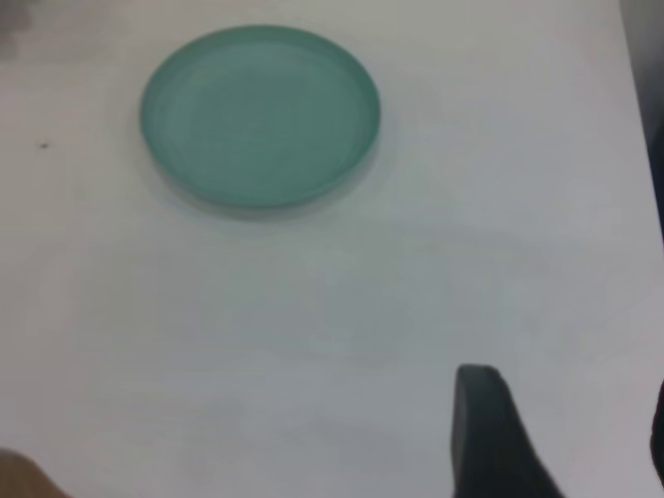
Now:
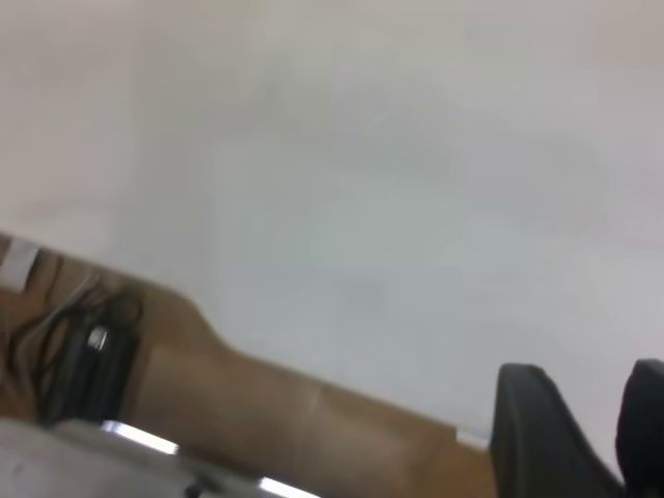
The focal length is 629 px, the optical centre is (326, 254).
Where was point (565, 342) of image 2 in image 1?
[403, 432]
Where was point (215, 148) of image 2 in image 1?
[52, 303]
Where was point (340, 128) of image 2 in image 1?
[175, 269]
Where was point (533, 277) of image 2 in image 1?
[366, 377]
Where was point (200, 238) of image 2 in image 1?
[39, 391]
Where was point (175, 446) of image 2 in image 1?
out of view
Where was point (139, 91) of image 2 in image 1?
out of view
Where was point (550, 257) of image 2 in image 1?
[377, 357]
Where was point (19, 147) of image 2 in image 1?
out of view
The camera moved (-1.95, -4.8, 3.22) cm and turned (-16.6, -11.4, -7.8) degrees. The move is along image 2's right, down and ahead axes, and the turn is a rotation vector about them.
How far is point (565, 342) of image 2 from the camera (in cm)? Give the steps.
Match in image 1: (403, 432)
Lens distortion: small
Without the rotation = (403, 432) rotated by (16.6, 11.4, 7.8) degrees = (516, 266)
Disparity in y = 266 - 342 = -76 px
Pixels from centre = 266 - 254 = 12 px
Depth = (focal length · move down - pixels from centre · move ahead) / disparity = (629 · (-4.8) - 12 · 3.22) / (-76) = (-3019.2 - 38.64) / (-76) = -3057.84 / (-76) = 40.2 cm
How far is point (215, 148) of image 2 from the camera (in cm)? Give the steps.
Match in image 1: (52, 303)
Lens distortion: small
Without the rotation = (52, 303) rotated by (16.6, 11.4, 7.8) degrees = (194, 93)
Disparity in y = 93 - 148 = -55 px
Pixels from centre = 93 - 254 = -161 px
Depth = (focal length · move down - pixels from centre · move ahead) / disparity = (629 · (-4.8) - (-161) · 3.22) / (-55) = (-3019.2 - (-518.42)) / (-55) = -2500.78 / (-55) = 45.5 cm
